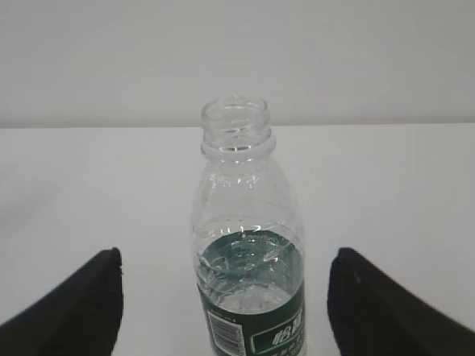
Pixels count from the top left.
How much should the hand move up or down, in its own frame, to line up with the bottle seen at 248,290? The gripper should go 55mm down.
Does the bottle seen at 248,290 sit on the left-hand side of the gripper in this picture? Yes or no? No.
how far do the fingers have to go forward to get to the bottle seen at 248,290 52mm or so.
